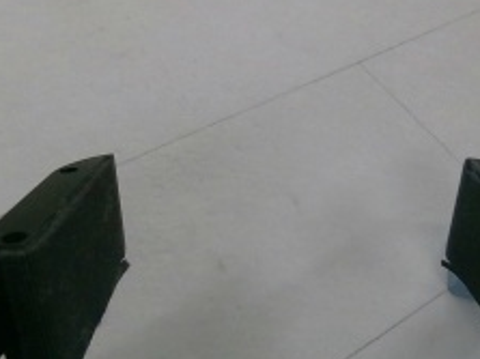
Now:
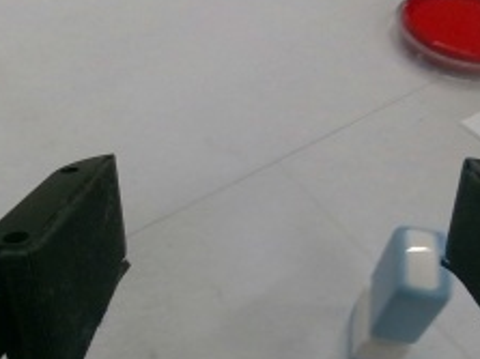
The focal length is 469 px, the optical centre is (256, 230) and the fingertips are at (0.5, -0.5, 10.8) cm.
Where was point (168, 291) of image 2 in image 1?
[237, 196]
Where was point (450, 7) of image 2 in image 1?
out of view
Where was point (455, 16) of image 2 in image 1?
out of view
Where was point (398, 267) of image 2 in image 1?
out of view
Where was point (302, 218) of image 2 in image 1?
[390, 125]
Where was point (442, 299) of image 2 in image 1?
out of view
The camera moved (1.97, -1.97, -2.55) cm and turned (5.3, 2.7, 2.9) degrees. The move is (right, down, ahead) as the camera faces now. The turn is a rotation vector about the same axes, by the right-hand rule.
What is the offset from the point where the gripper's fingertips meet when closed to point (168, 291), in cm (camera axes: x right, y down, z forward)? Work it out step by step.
Match in image 1: (237, 196)
Lens distortion: small
With the camera's turn undone = (237, 196) rotated by (-5.3, -2.7, -2.9) degrees = (214, 241)
Shift in y = 241 - 291 = -50 px
Pixels from centre = 241 - 230 = 11 px
Depth = (focal length × move down - pixels from centre × move ahead) / shift = (469 × (-1.97) - 11 × (-2.55)) / (-50) = (-923.93 - (-28.05)) / (-50) = -895.88 / (-50) = 17.9 cm
Right of the camera = (x - centre x) × depth / focal length = (168 - 256) × 17.9 / 469 = -3.4 cm
Down from the camera = (y - centre y) × depth / focal length = (291 - 230) × 17.9 / 469 = 2.3 cm
Offset = (right, down, depth) - fingertips = (-3.4, 2.3, 17.9) - (0.5, -0.5, 10.8) = (-3.9, 2.8, 7.1) cm
Between the fingers? no
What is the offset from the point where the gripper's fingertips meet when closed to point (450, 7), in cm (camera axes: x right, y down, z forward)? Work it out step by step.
Match in image 1: out of view, so can't triangulate
Depth by eye ≈ 28.7 cm
Right of the camera ≈ 12.0 cm
Down from the camera ≈ -13.8 cm
Offset = (right, down, depth) - fingertips = (12.0, -13.8, 28.7) - (0.5, -0.5, 10.8) = (11.5, -13.3, 17.9) cm
Between the fingers? no
